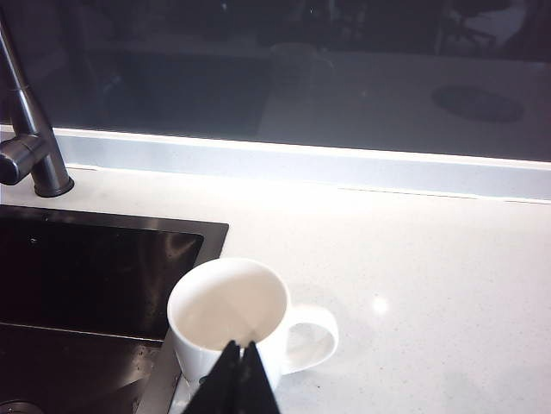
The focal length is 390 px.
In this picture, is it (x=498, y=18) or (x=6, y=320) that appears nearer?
(x=6, y=320)

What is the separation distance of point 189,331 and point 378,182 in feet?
1.166

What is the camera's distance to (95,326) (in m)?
0.362

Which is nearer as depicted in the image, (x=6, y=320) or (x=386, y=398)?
(x=386, y=398)

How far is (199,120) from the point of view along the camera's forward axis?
21.38 inches

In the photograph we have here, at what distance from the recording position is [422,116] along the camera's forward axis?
1.685 feet

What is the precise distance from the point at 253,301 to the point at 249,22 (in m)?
0.330

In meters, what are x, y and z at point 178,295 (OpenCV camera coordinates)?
(-0.073, 0.064, 0.281)

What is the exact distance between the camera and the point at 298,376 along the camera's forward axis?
0.330m

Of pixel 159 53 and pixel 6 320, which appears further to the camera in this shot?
pixel 159 53

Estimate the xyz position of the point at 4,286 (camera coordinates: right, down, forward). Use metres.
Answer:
(-0.280, 0.082, 0.398)

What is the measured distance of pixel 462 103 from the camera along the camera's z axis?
0.500 m

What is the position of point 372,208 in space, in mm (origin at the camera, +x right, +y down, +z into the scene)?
(123, 3, 525)

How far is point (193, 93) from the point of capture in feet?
1.708

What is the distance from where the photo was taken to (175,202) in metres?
0.523

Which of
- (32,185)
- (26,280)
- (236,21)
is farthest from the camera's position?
(32,185)

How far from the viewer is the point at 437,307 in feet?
1.289

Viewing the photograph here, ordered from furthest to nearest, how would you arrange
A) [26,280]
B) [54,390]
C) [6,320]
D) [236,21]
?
[236,21], [26,280], [6,320], [54,390]

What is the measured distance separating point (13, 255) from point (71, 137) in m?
0.196

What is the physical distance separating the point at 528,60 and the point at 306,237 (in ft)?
1.105

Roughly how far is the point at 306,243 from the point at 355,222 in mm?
78

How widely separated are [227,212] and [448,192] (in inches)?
12.10

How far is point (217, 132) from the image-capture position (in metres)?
0.552
